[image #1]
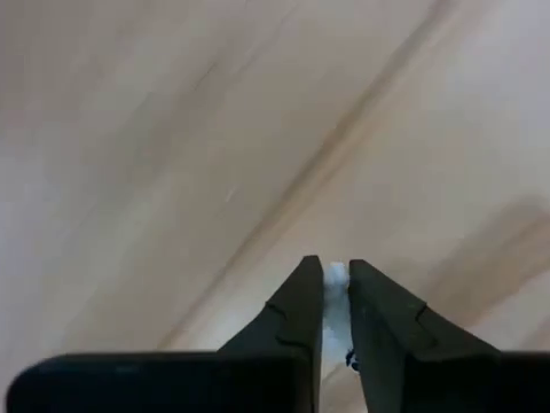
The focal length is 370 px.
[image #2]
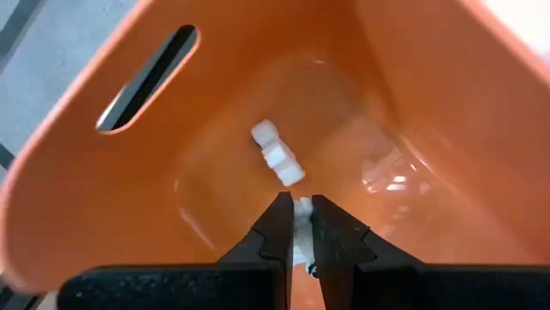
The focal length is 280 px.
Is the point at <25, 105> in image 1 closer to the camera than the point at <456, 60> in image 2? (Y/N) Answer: N
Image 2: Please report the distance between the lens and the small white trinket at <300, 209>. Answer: 9.4 cm
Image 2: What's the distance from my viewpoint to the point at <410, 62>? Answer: 9.6 cm
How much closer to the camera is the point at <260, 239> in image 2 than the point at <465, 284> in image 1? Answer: 5.4 cm
